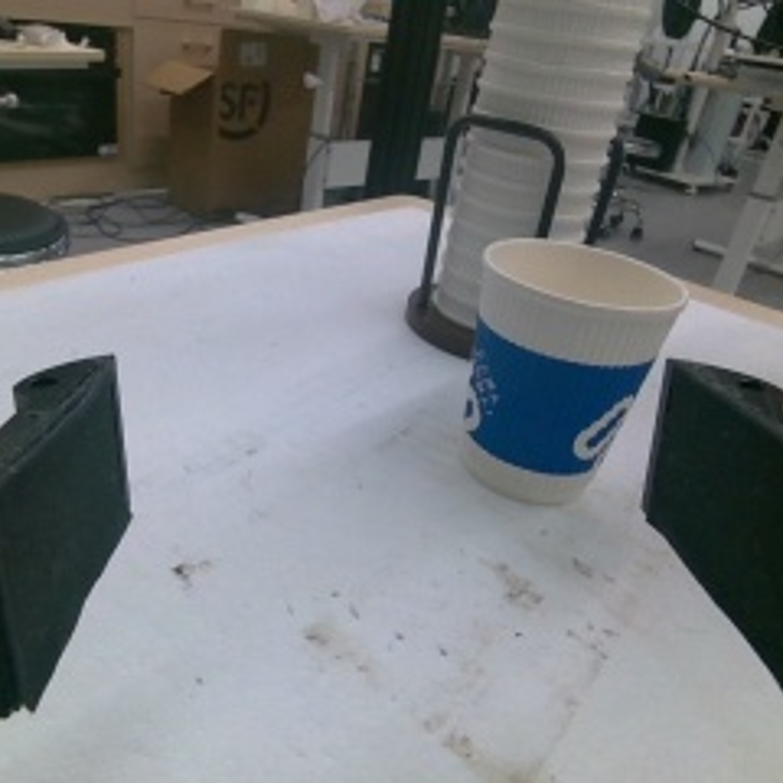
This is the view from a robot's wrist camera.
1. The cup — how wide is it in reality (m)? Just the number.
0.06
2. Length of the cup (m)? Just the number.
0.11
3. I'd like the distance from the camera to the cup. (in m) Just the number.
0.24
4. Give the depth of the cardboard box seen at x=243, y=102 relative to the camera. (in m) Just the number.
2.60
5. What is the direct line distance between the cup seen at x=579, y=308 and the cardboard box seen at x=243, y=102 (m)? Just the number.
2.60
